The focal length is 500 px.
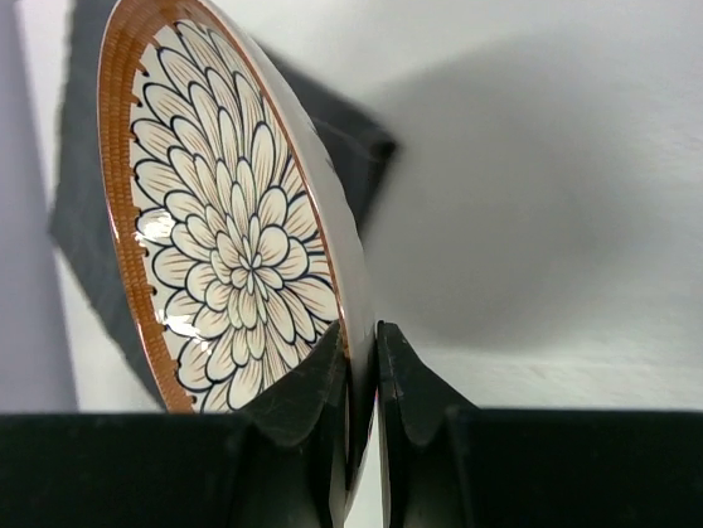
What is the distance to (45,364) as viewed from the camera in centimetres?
72.0

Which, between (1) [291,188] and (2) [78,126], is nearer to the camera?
(1) [291,188]

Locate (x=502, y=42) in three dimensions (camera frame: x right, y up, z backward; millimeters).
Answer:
(71, 105, -231)

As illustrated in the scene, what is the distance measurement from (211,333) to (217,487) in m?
0.225

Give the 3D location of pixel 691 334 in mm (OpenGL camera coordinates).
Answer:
(136, -28, -194)

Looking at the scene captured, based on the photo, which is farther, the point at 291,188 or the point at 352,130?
the point at 352,130

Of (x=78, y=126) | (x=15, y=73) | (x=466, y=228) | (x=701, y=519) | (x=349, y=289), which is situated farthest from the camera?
(x=15, y=73)

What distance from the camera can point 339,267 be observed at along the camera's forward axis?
111mm

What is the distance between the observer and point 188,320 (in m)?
0.260

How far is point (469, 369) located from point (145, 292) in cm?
17.8

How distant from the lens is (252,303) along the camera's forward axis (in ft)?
0.712

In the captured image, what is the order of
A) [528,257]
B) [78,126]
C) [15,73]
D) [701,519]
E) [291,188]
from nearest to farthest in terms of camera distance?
[701,519], [291,188], [528,257], [78,126], [15,73]

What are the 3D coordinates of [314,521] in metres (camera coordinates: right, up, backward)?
(-0.005, -0.036, -0.070)

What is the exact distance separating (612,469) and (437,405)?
0.052 m

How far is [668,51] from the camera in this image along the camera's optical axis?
0.614ft

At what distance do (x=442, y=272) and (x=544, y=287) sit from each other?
56mm

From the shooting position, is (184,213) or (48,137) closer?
(184,213)

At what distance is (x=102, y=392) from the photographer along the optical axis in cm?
63.1

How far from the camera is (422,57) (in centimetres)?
26.1

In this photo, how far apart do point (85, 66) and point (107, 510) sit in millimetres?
626

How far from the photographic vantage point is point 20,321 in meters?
0.699

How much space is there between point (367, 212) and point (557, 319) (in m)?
0.126

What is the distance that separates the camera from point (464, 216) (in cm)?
25.6
